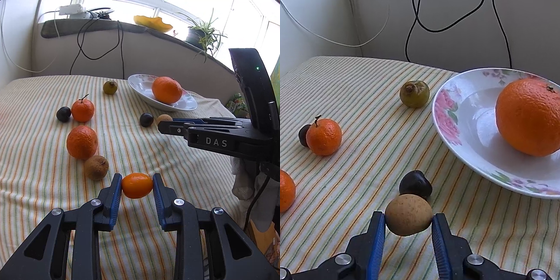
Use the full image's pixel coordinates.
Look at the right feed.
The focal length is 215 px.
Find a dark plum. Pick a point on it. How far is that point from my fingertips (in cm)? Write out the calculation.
Where the fingertips would meet: at (407, 224), depth ≈ 12.9 cm
Dark plum: at (415, 184), depth ≈ 15.5 cm
Forward = object depth - fingertip depth = 15.5 - 12.9 = 2.6 cm
Right of the fingertips ≈ 0.6 cm
Down from the fingertips ≈ -2.2 cm
Straight-line distance = sqrt(forward^2 + right^2 + down^2) = sqrt(2.6^2 + 0.6^2 + (-2.2)^2) = 3.5 cm
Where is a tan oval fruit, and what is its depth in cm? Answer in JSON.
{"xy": [409, 215], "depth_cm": 11.4}
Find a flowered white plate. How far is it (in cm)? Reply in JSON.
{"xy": [474, 154], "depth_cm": 16.0}
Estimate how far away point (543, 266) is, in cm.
11.4
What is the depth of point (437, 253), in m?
0.097
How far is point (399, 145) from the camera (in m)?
0.204
